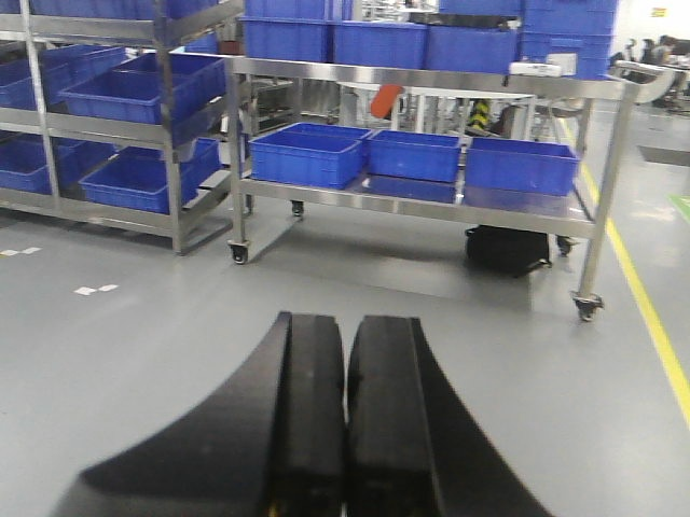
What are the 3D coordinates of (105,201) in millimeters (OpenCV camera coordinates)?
(-1014, -138, 2387)

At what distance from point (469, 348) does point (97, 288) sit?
138.7 cm

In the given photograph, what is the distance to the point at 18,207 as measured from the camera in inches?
100.30

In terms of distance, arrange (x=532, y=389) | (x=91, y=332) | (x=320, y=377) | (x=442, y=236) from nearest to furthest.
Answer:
(x=320, y=377) < (x=532, y=389) < (x=91, y=332) < (x=442, y=236)

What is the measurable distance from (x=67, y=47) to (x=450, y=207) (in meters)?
2.120

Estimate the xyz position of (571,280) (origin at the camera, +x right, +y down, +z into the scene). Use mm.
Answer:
(1022, 204, 2287)

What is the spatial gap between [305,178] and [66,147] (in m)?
1.309

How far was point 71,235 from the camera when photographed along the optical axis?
8.273 feet

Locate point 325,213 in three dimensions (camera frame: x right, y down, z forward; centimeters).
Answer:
(-4.2, -10.7, 294.9)

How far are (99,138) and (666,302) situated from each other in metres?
2.425

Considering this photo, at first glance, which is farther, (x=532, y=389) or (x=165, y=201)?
(x=165, y=201)

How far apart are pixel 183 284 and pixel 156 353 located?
1.531 ft

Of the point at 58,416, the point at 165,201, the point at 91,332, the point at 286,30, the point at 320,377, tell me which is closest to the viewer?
the point at 320,377

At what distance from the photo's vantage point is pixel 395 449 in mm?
74

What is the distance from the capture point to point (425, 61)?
6.474 ft

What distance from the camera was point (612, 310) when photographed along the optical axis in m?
2.053

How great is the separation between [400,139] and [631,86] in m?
1.028

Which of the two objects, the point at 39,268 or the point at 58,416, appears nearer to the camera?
the point at 58,416

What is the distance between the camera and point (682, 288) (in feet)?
7.473

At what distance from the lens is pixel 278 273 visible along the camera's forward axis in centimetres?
223.1

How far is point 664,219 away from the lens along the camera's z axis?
3.135 m

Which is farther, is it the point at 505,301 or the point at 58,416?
the point at 505,301

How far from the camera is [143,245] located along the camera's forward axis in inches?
96.26
